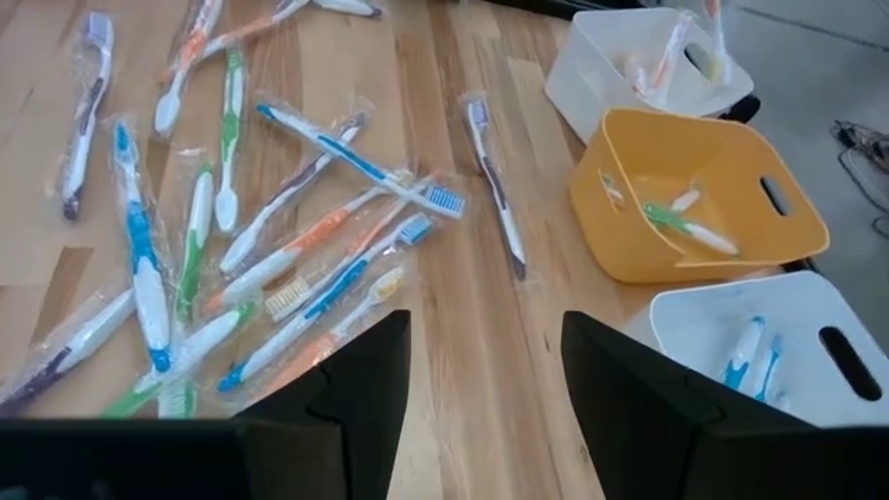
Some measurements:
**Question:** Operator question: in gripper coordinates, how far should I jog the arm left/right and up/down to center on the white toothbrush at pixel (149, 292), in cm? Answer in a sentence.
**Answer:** It's 17.4 cm to the left and 5.3 cm down.

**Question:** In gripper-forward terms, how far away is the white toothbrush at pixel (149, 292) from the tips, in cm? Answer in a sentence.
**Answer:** I'd say 12.8 cm.

